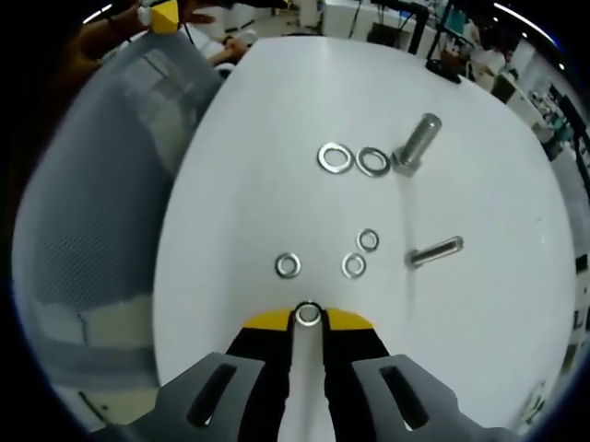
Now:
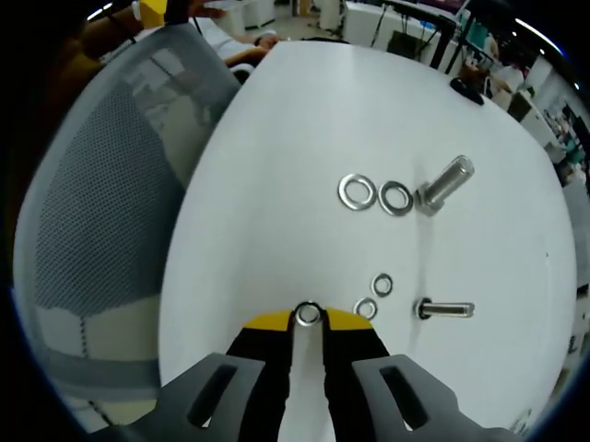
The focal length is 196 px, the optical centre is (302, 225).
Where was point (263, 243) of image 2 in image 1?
[250, 209]
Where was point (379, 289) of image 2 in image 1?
[365, 244]
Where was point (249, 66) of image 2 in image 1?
[230, 65]
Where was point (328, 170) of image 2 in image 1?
[307, 142]
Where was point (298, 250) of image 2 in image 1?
[283, 212]
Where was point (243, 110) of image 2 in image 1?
[228, 100]
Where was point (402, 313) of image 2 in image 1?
[392, 266]
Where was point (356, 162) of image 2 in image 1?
[333, 134]
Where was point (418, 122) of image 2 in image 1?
[393, 98]
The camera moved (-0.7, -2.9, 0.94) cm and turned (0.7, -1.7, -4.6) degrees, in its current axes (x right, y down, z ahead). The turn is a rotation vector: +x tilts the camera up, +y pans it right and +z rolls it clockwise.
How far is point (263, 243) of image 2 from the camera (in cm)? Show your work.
Same point in image 1: (250, 209)
Lens distortion: small
Corrected for the turn = (250, 209) rotated by (-0.7, 1.7, 4.6) degrees = (258, 208)
Parallax in y = 208 - 243 = -35 px
Pixels from centre = 208 - 225 = -17 px
Depth = (focal length * move down - pixels from centre * move ahead) / parallax = (196 * (-2.9) - (-17) * 0.94) / (-35) = (-568.4 - (-15.98)) / (-35) = -552.42 / (-35) = 15.8 cm
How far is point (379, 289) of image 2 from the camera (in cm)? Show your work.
Same point in image 1: (365, 244)
Lens distortion: too large to triangulate
Depth by eye: about 13.7 cm
